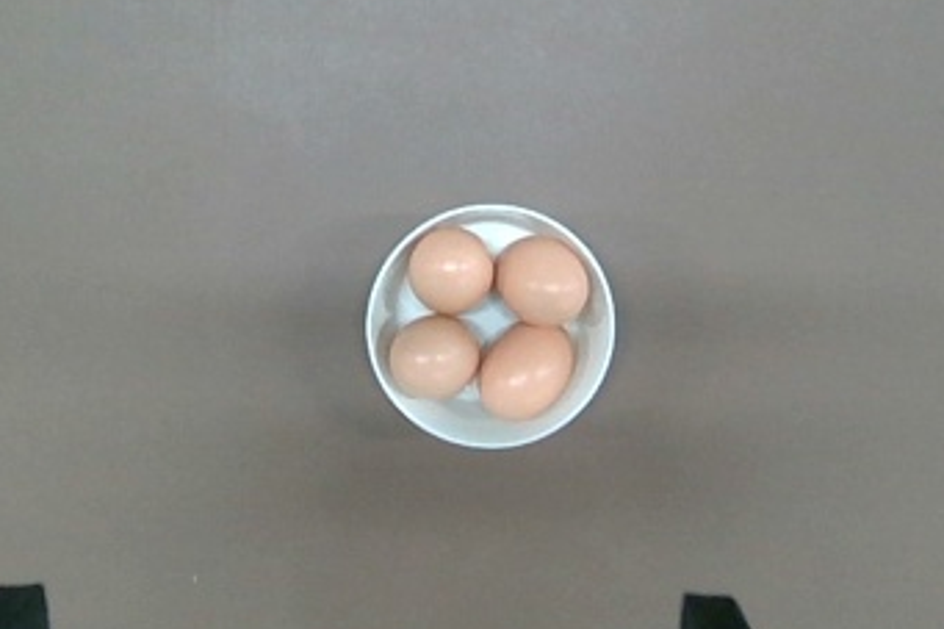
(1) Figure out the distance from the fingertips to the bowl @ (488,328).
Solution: 0.38m
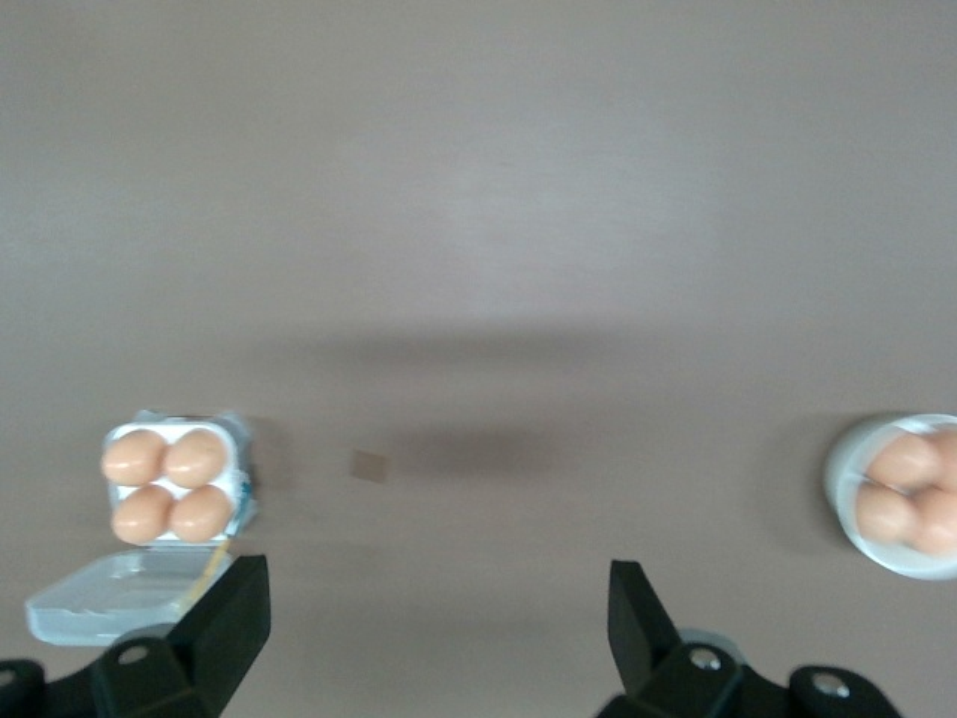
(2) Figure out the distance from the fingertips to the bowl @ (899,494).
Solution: 0.40m
